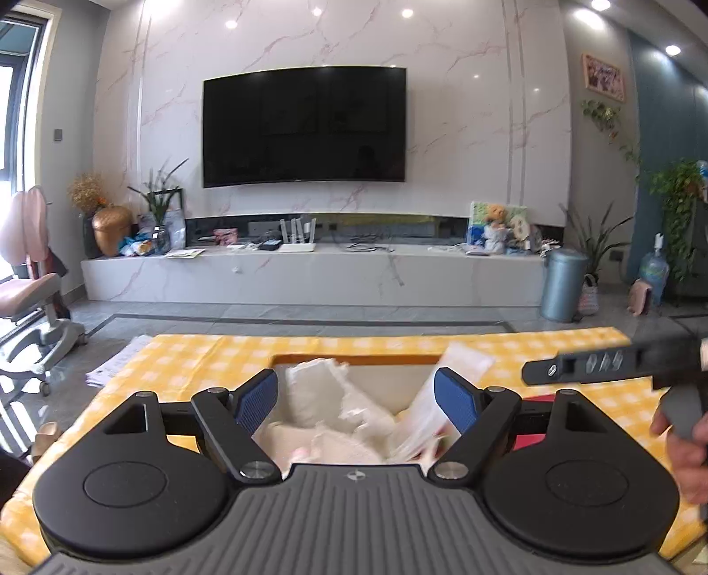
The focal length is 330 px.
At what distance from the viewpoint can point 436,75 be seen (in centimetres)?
159.0

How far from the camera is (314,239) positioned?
1.933m

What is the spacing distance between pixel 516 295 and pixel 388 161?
3.507 ft

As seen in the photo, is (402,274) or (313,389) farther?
(402,274)

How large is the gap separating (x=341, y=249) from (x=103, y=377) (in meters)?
1.340

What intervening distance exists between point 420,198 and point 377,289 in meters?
0.603

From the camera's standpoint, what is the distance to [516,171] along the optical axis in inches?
70.13

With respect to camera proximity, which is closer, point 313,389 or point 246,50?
point 313,389

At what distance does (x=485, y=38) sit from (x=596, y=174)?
3.942ft

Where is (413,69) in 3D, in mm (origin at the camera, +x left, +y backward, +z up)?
(-345, -1583, 1314)

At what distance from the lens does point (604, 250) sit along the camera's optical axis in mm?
1730

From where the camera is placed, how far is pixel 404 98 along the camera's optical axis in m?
1.560

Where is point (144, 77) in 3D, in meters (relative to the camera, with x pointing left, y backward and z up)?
(1.446, -1.542, 1.492)

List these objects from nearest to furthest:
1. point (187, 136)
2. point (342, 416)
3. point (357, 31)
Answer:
point (342, 416)
point (357, 31)
point (187, 136)

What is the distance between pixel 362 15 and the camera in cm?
145.3

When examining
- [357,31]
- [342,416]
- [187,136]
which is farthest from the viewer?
[187,136]

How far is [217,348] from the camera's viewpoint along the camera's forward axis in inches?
23.90

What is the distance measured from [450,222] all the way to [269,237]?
1098mm

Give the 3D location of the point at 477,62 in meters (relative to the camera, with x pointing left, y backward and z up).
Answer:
(-0.746, -1.539, 1.414)

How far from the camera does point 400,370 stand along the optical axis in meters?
0.390

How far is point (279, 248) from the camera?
5.910 feet

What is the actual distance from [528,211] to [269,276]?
164.7 cm
